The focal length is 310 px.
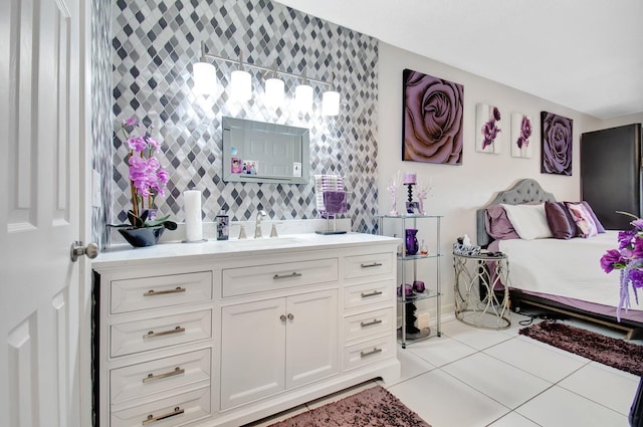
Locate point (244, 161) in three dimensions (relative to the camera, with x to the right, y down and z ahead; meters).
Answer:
(-0.53, -0.36, 2.12)

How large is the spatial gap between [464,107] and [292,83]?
2.03m

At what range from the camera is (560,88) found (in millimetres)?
3816

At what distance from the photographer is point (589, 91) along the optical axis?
3.93 meters

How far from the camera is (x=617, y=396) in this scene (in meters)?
1.85

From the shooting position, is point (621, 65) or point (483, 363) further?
point (621, 65)

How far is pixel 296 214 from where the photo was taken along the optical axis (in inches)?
91.8

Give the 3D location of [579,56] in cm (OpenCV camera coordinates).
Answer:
(254, -155, 303)

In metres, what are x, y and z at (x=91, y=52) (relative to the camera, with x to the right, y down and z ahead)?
(-0.93, -0.65, 1.25)

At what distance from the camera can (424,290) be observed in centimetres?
270

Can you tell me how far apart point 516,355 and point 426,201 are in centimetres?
146

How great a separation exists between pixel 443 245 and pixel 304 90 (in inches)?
81.9

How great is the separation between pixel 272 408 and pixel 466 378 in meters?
1.29

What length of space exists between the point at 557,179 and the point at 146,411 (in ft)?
17.6

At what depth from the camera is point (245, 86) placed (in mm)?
2004

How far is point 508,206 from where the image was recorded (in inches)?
132

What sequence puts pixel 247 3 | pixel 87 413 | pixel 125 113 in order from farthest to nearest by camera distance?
pixel 247 3 > pixel 125 113 > pixel 87 413

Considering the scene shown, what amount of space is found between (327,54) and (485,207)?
2450 millimetres

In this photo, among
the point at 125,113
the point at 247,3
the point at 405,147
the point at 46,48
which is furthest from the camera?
the point at 405,147

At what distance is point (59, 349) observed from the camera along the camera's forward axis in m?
0.84

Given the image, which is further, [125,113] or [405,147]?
[405,147]

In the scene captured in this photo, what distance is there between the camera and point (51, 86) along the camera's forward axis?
0.79m
